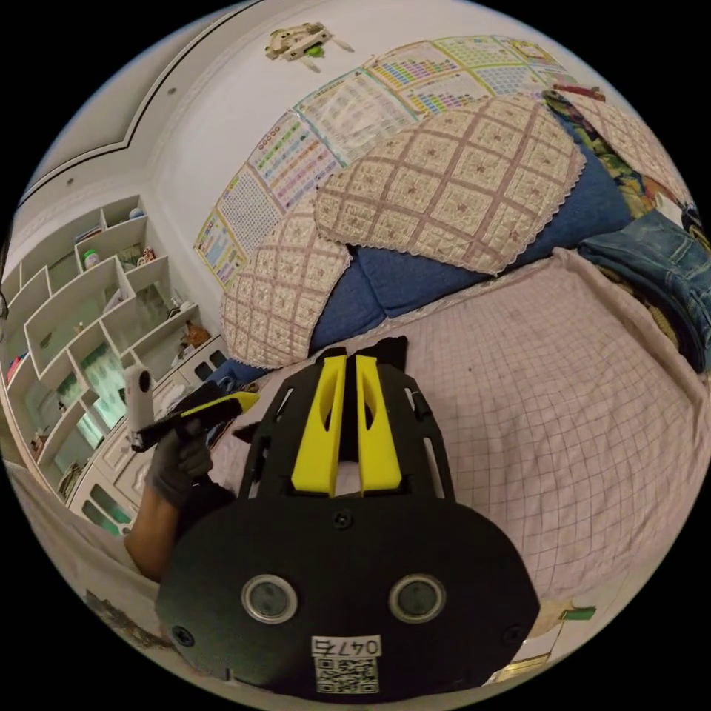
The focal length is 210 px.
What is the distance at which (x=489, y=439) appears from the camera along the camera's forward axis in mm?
225

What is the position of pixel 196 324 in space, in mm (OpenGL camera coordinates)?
(-1618, 354, -1758)

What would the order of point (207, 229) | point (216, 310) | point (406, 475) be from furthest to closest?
point (216, 310) > point (207, 229) > point (406, 475)

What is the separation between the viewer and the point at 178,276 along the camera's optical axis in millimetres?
1535

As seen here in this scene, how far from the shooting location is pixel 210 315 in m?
1.691

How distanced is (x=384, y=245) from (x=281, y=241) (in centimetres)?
52.5

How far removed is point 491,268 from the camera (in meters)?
0.515

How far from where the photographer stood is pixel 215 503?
357mm

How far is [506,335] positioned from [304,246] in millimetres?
825

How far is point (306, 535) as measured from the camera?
4.1 cm

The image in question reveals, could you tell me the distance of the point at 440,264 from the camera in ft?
1.866

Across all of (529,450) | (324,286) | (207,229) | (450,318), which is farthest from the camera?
(207,229)

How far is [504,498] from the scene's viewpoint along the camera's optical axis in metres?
0.158

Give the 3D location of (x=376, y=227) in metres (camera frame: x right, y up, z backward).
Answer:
(0.077, 0.464, -0.646)

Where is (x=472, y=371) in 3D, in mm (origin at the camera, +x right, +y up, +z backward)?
(210, -21, -335)

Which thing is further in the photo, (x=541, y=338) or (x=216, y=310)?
(x=216, y=310)

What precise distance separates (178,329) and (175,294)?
1.319 feet

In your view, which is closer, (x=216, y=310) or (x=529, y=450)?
(x=529, y=450)

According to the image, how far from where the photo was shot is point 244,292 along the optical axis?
1.073 m

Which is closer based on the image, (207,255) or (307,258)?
(307,258)

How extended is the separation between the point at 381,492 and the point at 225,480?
68.6cm

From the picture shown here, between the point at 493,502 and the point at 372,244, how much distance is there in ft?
2.527

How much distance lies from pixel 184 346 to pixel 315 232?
1.933 meters
